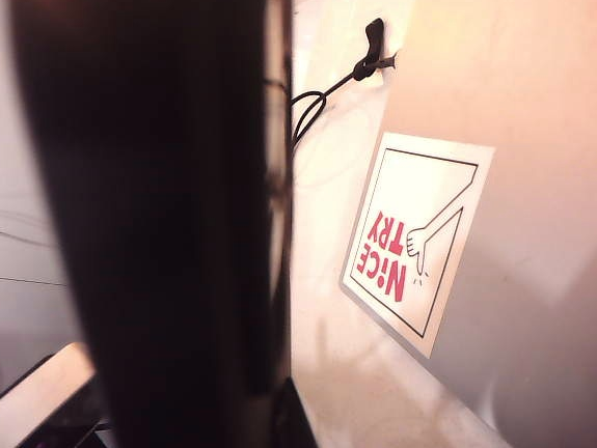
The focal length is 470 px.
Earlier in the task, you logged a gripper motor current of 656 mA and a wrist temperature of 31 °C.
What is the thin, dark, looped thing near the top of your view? It is a black cord or cable.
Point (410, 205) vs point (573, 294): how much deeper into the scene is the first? 8.7 cm
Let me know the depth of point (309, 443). 8.0 cm
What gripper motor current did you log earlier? 656 mA
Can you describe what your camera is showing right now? A large, blurry dark object blocks much of the view, beside a pale surface with a black cord and a white card reading "NICE TRY" in red with a drawing of a pointing hand.
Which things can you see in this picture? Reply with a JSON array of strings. ["large blurry dark object", "black cord", "white card with red lettering and a hand drawing", "pale wall or panel", "tan and black object at the lower left"]
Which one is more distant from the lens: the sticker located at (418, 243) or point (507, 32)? the sticker located at (418, 243)
